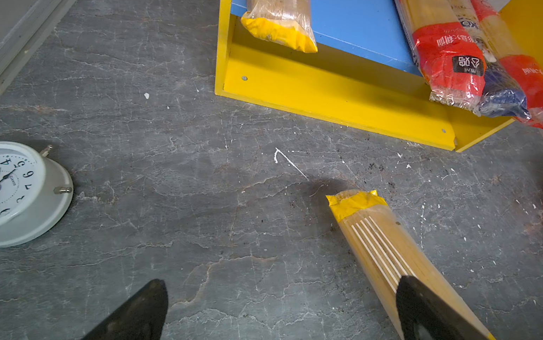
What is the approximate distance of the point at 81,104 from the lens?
32.1 centimetres

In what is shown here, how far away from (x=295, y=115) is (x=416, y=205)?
0.25 meters

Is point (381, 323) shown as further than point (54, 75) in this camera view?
No

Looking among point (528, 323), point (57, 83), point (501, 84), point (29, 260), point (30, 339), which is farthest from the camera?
point (528, 323)

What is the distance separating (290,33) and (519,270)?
1.706 feet

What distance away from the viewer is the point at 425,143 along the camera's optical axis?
457 millimetres

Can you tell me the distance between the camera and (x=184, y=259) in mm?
276

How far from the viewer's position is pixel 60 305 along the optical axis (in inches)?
9.31

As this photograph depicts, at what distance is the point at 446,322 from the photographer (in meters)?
0.07

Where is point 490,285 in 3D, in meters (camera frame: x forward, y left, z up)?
(0.361, -0.345, -0.169)

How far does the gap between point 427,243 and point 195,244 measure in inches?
13.56

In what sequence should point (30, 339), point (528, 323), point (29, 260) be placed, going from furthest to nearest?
point (528, 323), point (29, 260), point (30, 339)

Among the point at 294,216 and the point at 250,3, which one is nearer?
the point at 250,3

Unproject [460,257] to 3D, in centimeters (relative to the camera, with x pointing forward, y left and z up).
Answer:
(36.8, -30.3, -13.1)

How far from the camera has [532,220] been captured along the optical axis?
44.8 cm

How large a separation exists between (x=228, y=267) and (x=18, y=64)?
372 millimetres

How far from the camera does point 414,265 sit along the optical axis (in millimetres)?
219

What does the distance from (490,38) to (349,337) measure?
0.48 m

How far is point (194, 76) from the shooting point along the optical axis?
385 mm

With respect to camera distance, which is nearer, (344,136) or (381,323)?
(381,323)

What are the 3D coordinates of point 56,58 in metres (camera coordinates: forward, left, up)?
(0.339, 0.298, 0.145)

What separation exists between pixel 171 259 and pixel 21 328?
12.3 centimetres

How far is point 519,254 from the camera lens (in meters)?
0.40
